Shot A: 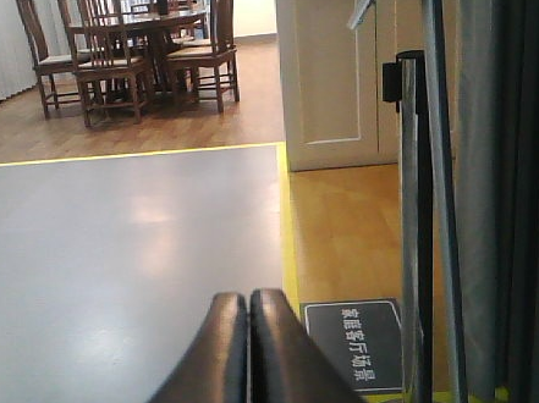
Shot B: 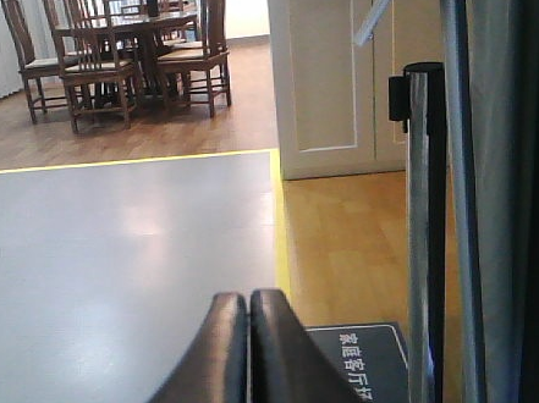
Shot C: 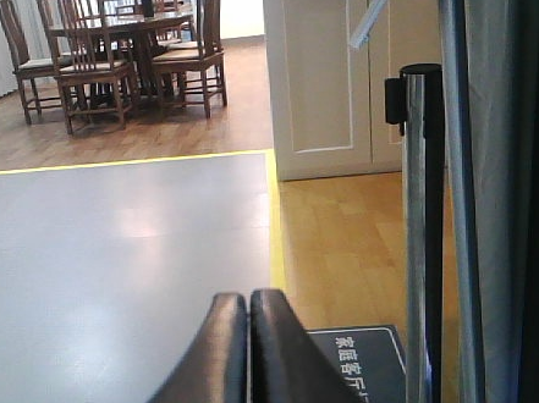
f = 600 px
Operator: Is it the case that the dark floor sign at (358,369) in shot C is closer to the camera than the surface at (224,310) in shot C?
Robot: No.
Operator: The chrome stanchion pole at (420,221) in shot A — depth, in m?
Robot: 1.07
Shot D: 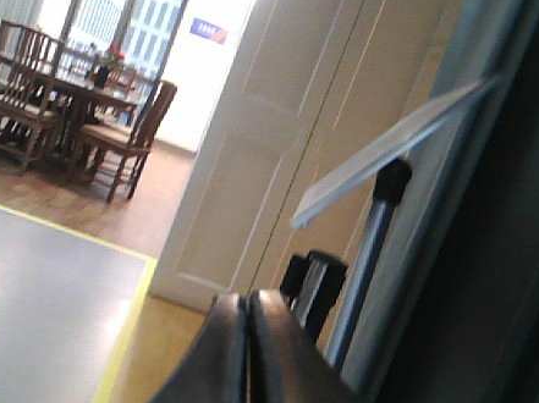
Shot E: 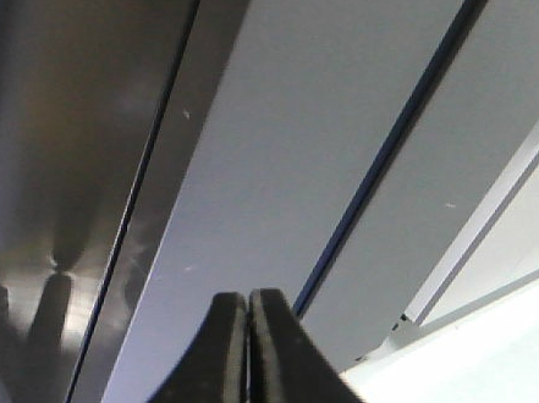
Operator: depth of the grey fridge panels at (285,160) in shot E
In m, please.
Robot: 0.77
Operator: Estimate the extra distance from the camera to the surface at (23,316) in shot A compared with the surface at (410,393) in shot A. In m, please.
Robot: 0.74
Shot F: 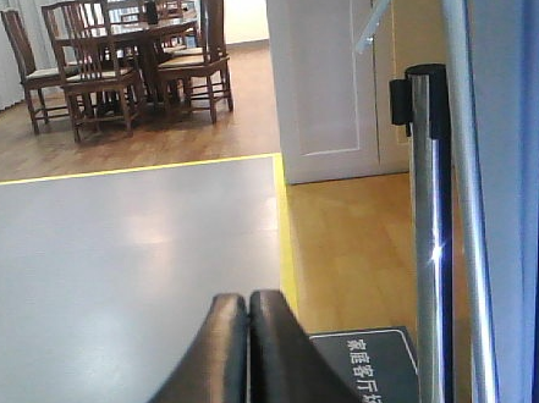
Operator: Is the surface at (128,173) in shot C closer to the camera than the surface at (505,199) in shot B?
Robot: No.
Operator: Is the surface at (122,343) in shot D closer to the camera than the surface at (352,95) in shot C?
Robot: Yes.
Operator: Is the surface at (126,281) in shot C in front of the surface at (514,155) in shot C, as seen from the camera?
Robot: No.
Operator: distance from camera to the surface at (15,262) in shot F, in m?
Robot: 2.51
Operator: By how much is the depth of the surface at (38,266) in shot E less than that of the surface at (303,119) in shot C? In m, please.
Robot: 1.97
